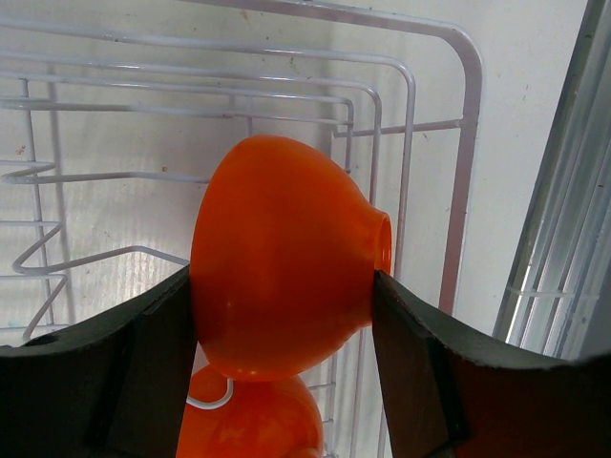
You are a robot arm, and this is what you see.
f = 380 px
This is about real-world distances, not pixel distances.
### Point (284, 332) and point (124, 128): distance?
Around 16.5 cm

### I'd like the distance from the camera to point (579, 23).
Around 28.2 cm

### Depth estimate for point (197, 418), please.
Around 17.7 cm

